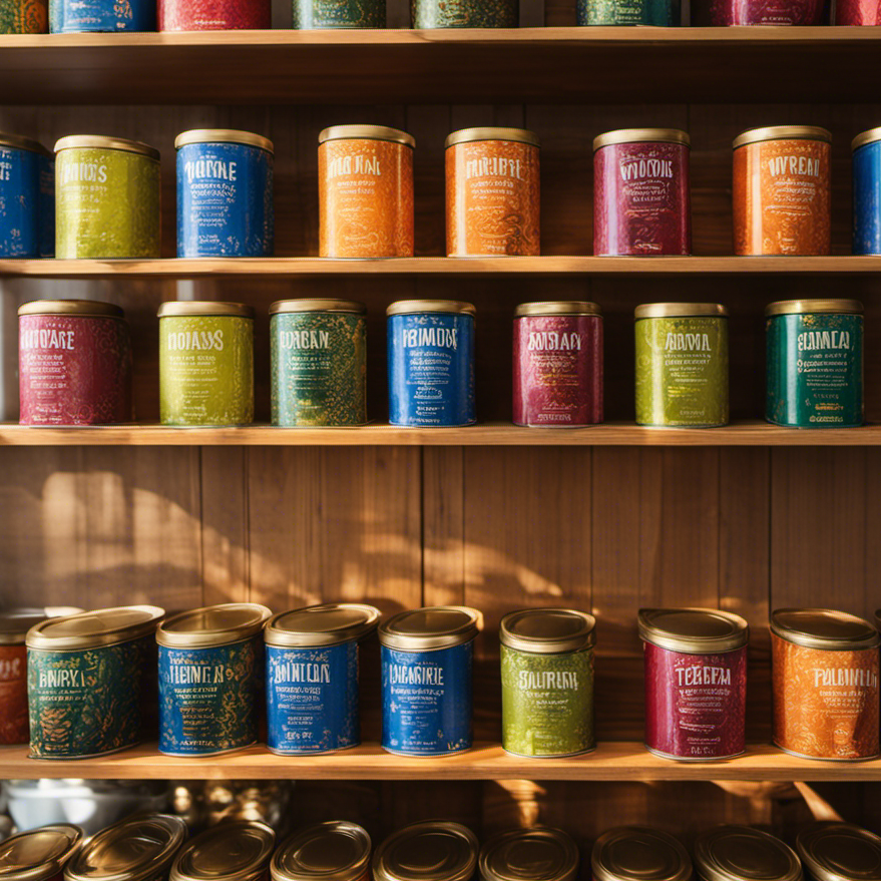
the blue tin can at (428, 681) breadth ... 7.0cm
the blue tin can at (428, 681) actual length ... 11.6cm
object width the orange tin can at (366, 190) ... 7.3cm
the gold metal lid at (94, 628) estimated length ... 11.3cm
